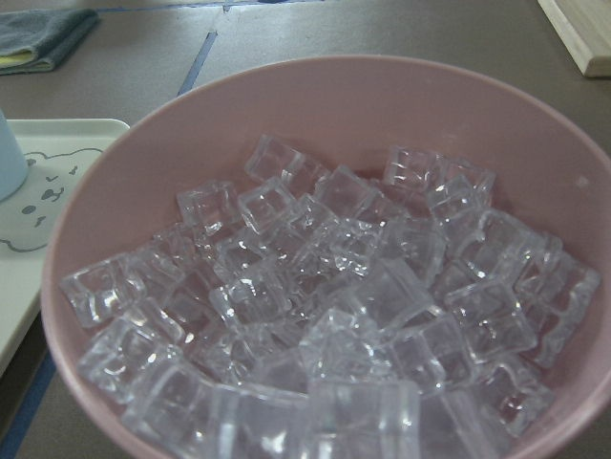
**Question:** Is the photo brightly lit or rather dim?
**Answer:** Rather dim

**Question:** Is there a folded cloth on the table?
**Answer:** Yes, at the top left

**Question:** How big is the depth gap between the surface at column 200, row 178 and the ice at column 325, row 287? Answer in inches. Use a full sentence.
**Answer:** The additional distance from the camera to the surface at column 200, row 178, beyond the ice at column 325, row 287, is 1.4 inches.

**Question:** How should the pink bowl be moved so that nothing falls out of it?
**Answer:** Keep it level and move slowly

